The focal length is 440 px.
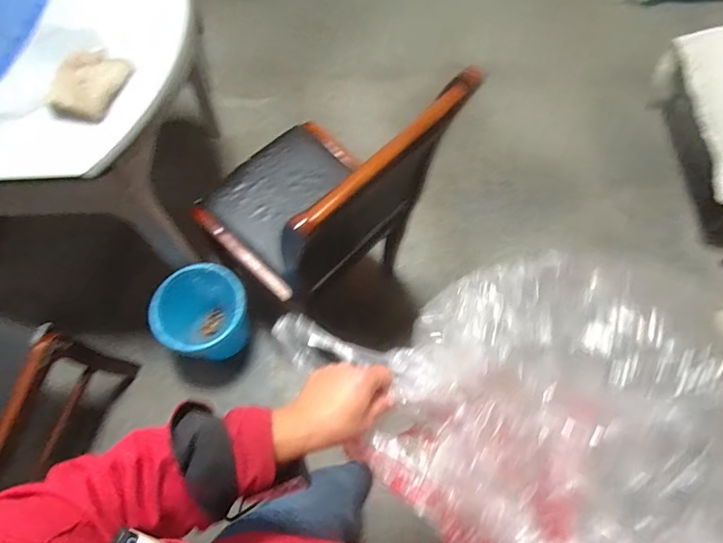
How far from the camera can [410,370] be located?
48.2 centimetres

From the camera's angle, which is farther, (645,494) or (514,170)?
(514,170)

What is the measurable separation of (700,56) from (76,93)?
1.957m

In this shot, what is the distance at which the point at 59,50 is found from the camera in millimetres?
1064

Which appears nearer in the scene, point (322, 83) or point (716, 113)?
point (716, 113)

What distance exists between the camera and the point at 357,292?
1422mm

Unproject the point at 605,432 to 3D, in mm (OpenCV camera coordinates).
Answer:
(205, 137, 388)

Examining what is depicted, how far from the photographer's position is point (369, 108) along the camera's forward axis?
6.857 feet

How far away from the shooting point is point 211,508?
395mm

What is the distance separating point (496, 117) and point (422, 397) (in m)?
1.822

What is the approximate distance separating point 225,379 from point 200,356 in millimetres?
376

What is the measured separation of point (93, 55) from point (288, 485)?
1001 millimetres

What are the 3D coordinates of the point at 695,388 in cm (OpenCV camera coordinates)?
(26.7, 9.5, 37.4)

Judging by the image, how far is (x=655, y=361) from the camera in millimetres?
377

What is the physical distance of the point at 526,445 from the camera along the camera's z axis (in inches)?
16.36

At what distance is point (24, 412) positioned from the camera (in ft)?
3.305

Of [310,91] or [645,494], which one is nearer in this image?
[645,494]

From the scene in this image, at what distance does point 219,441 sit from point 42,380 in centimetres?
95.1

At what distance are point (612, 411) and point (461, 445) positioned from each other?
13.2 centimetres

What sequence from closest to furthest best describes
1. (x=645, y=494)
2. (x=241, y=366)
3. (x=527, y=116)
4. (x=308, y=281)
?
(x=645, y=494) < (x=308, y=281) < (x=241, y=366) < (x=527, y=116)

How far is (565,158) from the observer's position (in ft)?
6.290

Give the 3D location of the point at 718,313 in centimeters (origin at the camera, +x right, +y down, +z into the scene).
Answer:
(123.1, 14.7, 161.9)

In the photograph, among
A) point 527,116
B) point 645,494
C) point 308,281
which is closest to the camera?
point 645,494
